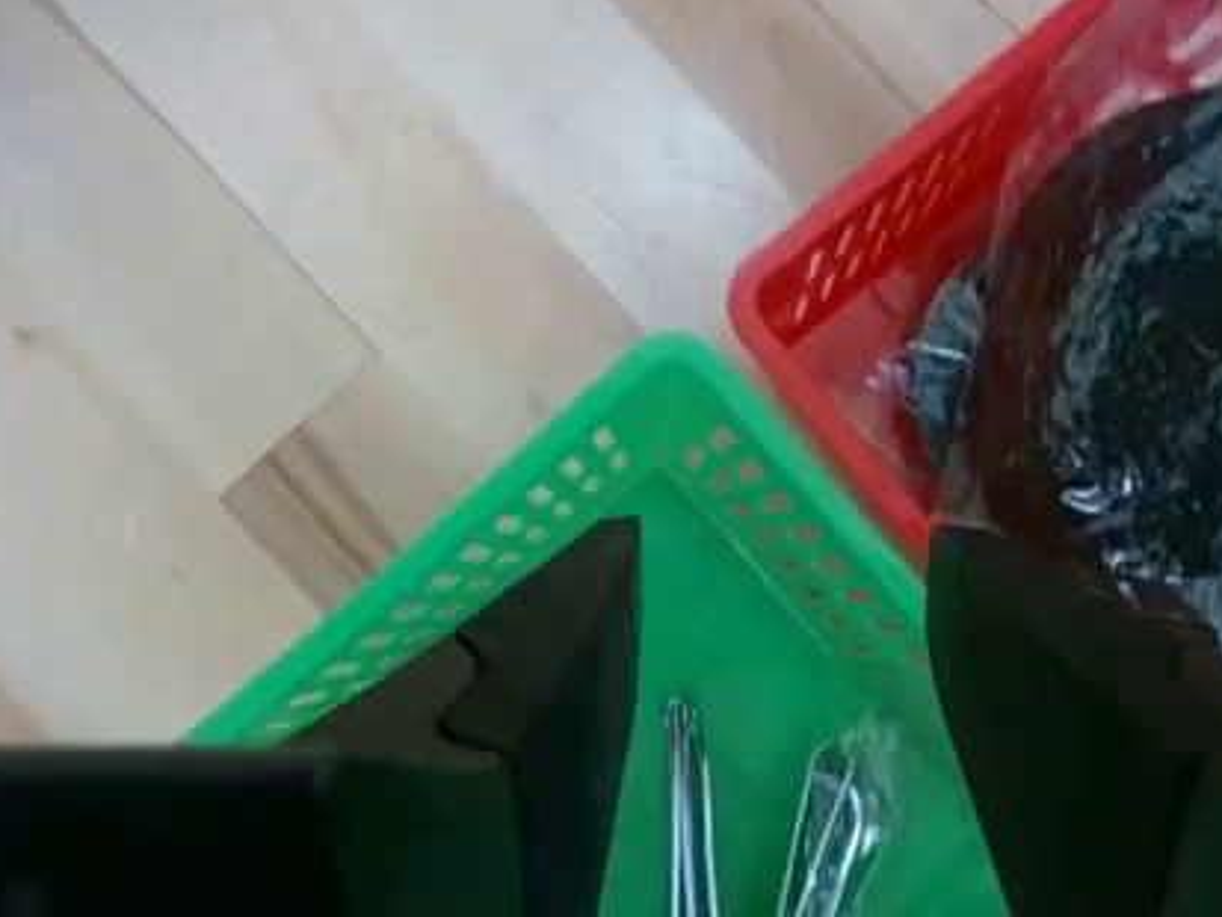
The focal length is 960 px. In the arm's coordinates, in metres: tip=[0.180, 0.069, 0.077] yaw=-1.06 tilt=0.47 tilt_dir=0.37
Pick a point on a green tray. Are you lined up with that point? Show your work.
Green tray: pixel (782, 622)
Spot straight below the gripper: (720, 523)
Offset right in the image ≈ 0.014 m
Offset up in the image ≈ -0.020 m
Image right, in the arm's axes = (cos(yaw), sin(yaw)) = (cos(-1.06), sin(-1.06)) = (0.489, -0.872)
Image up, in the arm's axes = (-sin(yaw), cos(yaw)) = (0.872, 0.489)
Move = offset right · image right + offset up · image up = 0.014 · (0.489, -0.872) + (-0.020) · (0.872, 0.489) = (-0.011, -0.022) m
Target = tip + move = (0.180, 0.069) + (-0.011, -0.022) = (0.169, 0.047) m
Distance to move = √((-0.011)² + (-0.022)²) = 0.025 m
Lined up (within 0.02 m)? 0.025 ≥ 0.02, so no
